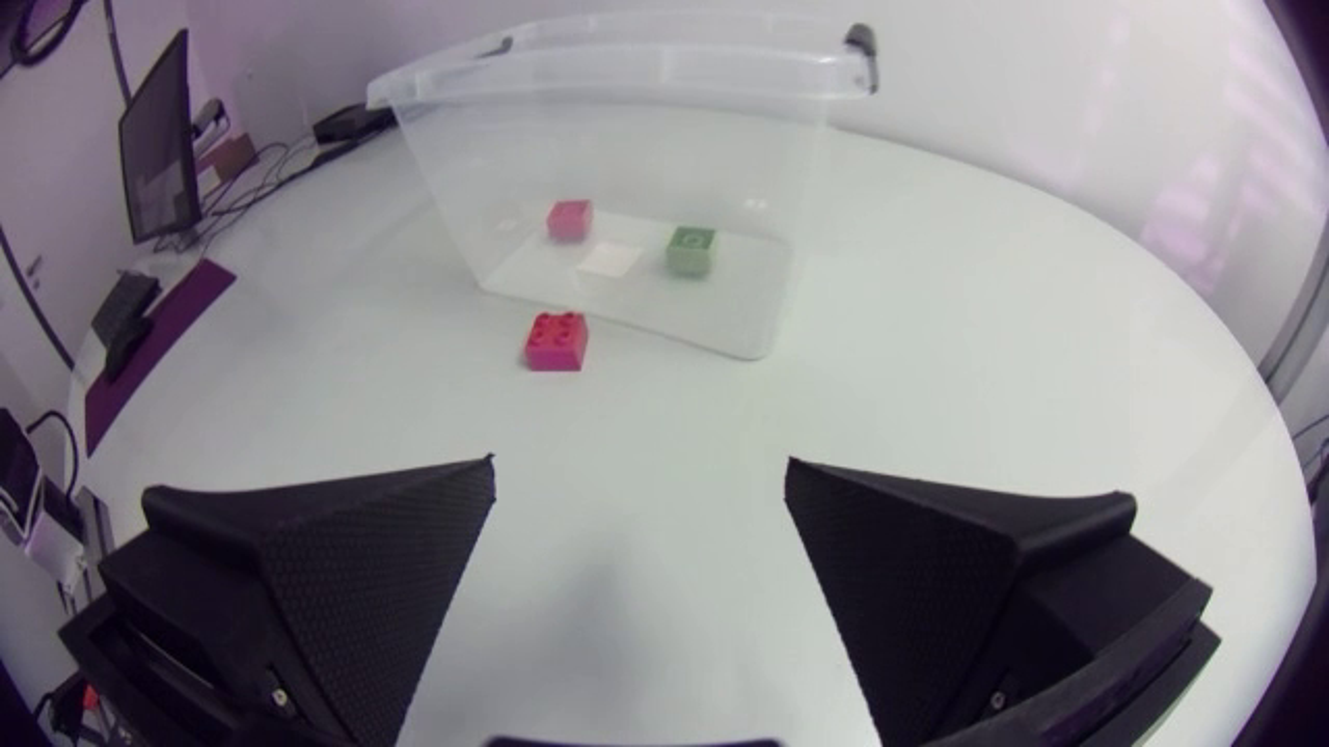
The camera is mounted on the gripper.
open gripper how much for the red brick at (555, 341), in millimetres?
Around 37 millimetres across.
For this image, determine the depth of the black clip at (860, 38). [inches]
The black clip at (860, 38) sits about 6.6 inches away.
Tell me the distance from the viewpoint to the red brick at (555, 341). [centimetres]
It's 27.9 centimetres away.
